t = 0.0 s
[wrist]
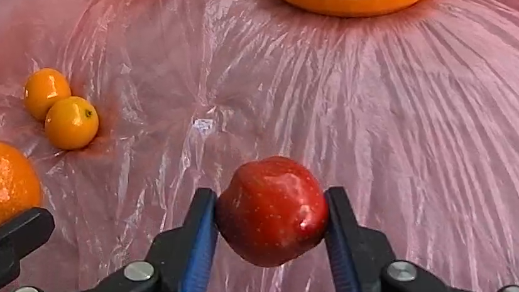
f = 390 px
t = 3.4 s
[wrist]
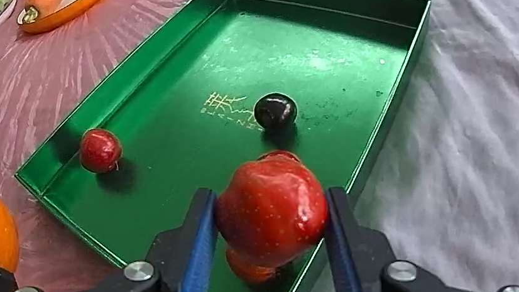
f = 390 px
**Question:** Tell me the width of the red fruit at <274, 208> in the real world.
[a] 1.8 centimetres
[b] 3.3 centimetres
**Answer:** [b] 3.3 centimetres

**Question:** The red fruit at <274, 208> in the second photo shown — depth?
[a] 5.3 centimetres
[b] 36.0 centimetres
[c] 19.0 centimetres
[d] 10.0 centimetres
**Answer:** [d] 10.0 centimetres

